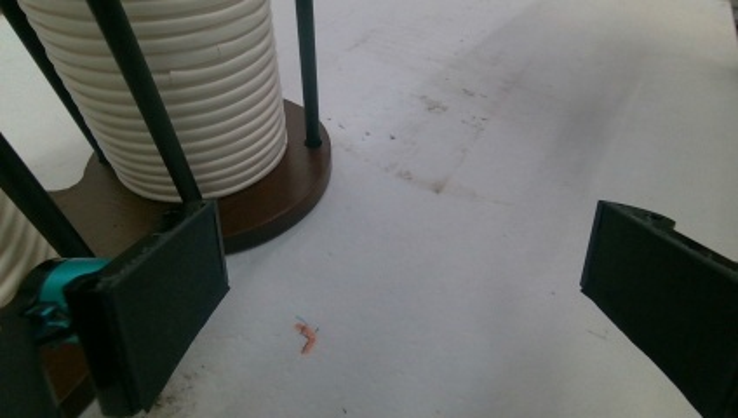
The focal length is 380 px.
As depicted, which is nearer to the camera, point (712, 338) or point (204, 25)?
point (712, 338)

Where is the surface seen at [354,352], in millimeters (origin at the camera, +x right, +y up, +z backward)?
(-5, -47, -124)

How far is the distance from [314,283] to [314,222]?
0.03 meters

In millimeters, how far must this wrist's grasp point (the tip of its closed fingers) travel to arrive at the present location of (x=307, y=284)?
47

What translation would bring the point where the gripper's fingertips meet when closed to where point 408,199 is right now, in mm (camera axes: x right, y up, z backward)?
(8, 12, -62)

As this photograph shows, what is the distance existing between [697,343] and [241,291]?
0.414 feet

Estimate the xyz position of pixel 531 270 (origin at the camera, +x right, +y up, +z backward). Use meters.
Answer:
(0.065, -0.025, -0.151)

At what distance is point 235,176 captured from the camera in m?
0.15

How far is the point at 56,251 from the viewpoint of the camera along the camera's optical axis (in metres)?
0.10

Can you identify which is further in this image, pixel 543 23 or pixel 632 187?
pixel 543 23

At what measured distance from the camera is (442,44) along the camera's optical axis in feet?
0.98

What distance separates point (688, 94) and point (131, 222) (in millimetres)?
348

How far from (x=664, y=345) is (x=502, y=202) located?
111 mm

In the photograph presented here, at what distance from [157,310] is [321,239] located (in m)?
0.09

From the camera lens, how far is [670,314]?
0.07m

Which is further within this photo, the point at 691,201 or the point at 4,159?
the point at 691,201

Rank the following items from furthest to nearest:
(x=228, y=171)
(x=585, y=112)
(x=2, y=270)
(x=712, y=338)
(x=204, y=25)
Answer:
(x=585, y=112), (x=228, y=171), (x=204, y=25), (x=2, y=270), (x=712, y=338)

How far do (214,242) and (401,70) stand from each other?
0.21m

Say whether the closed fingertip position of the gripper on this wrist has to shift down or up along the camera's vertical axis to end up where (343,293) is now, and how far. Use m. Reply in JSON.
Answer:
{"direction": "down", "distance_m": 0.024}

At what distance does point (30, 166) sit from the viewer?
0.577 ft

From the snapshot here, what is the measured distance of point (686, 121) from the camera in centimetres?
24.0

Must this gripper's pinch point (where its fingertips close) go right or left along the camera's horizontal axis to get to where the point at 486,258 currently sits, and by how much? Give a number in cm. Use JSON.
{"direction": "right", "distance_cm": 3.8}

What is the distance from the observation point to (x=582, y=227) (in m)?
0.17

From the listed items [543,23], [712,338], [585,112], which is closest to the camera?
[712,338]

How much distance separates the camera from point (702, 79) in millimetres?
282

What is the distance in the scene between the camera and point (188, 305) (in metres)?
0.07

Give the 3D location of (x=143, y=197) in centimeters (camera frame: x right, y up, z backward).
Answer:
(-9.2, 0.5, -15.3)
